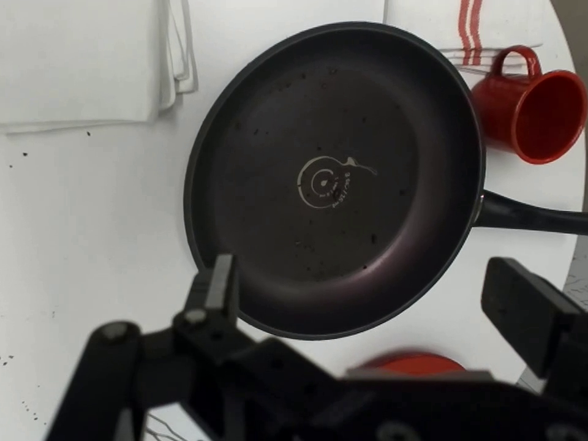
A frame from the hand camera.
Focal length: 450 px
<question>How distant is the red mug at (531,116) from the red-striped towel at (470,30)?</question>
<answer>Approximately 112mm.</answer>
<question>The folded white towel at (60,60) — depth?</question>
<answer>Looks like 354mm.</answer>
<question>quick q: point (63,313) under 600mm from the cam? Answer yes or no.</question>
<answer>Yes.</answer>
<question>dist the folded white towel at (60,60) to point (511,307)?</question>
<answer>Estimated: 365mm.</answer>
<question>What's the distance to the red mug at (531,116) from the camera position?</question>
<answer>492mm from the camera.</answer>
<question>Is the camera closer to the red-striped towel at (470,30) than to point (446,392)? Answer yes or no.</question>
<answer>No.</answer>
